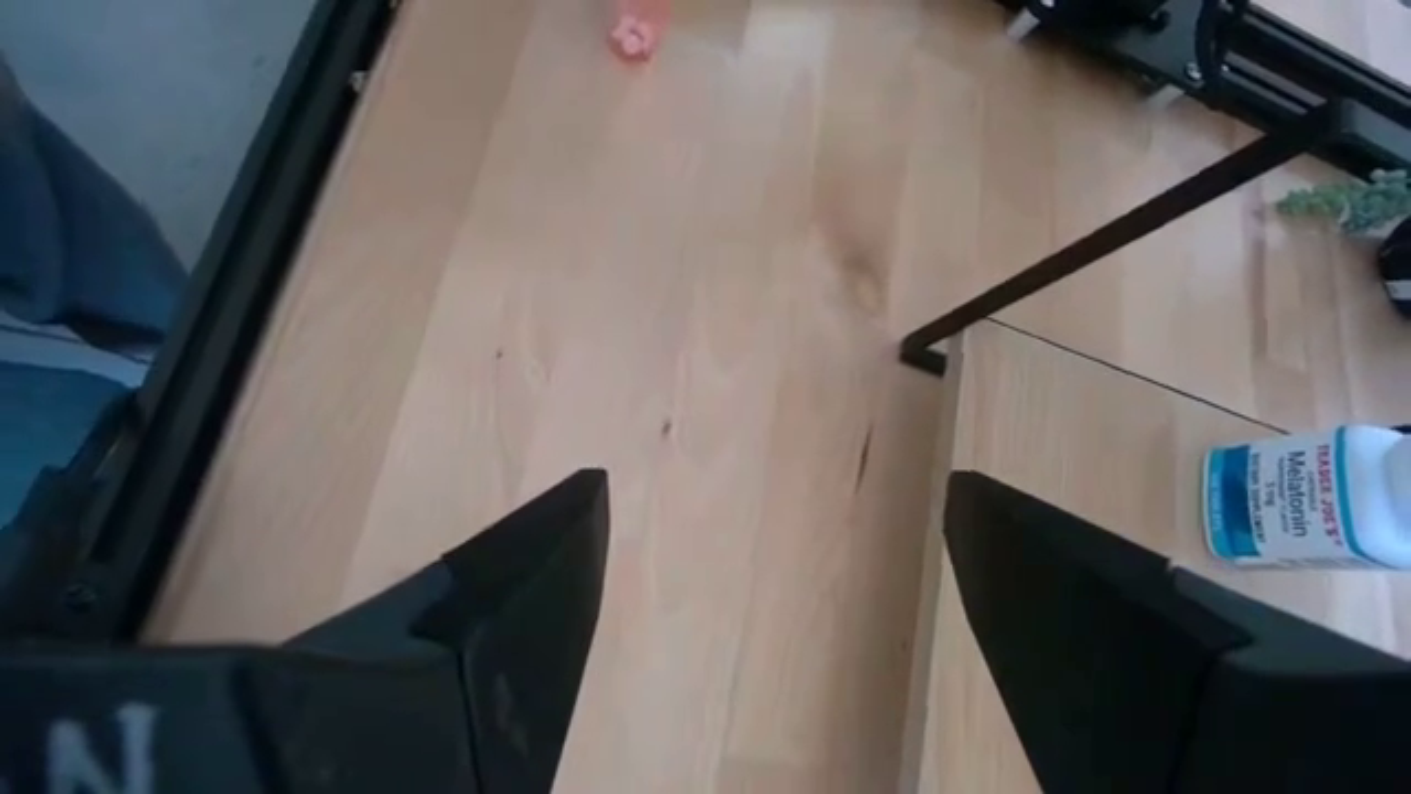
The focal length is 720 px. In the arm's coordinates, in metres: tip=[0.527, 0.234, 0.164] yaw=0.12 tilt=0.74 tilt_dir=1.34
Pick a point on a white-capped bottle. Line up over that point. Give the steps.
White-capped bottle: at (1306, 495)
Going straight down, the gripper lands at: (594, 586)
Offset right in the image ≈ 0.251 m
Offset up in the image ≈ 0.031 m
Image right, in the arm's axes = (cos(yaw), sin(yaw)) = (cos(0.12), sin(0.12)) = (0.993, 0.120)
Image up, in the arm's axes = (-sin(yaw), cos(yaw)) = (-0.120, 0.993)
Move = offset right × image right + offset up × image up = 0.251 × (0.993, 0.120) + 0.031 × (-0.120, 0.993) = (0.246, 0.061) m
Goal = tip + move = (0.527, 0.234) + (0.246, 0.061) = (0.773, 0.295) m
Length of the move = √(0.246² + 0.061²) = 0.253 m
Lined up already (within 0.02 m)? 0.253 ≥ 0.02, so no
